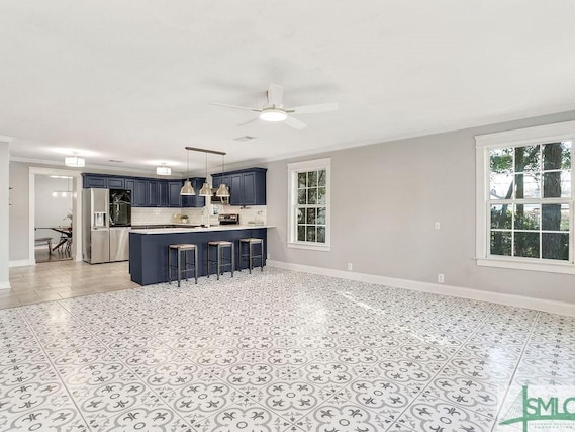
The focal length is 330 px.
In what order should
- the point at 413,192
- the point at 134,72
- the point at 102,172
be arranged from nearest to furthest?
the point at 134,72 → the point at 413,192 → the point at 102,172

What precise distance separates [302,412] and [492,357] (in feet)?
6.10

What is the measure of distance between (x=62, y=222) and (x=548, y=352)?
14.3m

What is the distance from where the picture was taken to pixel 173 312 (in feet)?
13.6

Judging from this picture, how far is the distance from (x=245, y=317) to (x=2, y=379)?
2227mm

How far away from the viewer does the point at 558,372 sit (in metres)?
2.59

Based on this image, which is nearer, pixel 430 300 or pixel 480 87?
pixel 480 87

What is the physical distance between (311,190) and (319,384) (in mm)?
4881

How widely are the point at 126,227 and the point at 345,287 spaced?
619 centimetres

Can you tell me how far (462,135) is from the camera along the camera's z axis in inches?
190

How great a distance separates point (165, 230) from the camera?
6243 millimetres

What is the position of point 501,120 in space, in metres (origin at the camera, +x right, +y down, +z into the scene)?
(2.90, -1.29, 4.47)

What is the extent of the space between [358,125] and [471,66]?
205 cm

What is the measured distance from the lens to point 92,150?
659 cm

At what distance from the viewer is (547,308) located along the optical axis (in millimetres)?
4167

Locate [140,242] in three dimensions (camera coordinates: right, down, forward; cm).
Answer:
(-262, 47, 581)

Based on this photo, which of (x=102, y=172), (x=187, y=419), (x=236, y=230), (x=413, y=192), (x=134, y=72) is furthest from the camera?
(x=102, y=172)

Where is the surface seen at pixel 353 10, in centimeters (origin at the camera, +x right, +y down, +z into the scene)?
(43, -133, 213)

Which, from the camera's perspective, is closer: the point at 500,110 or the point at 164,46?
the point at 164,46

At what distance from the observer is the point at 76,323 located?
371cm

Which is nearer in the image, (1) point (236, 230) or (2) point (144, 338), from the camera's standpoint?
(2) point (144, 338)

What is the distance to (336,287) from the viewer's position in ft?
18.1

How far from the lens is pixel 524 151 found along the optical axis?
14.5ft
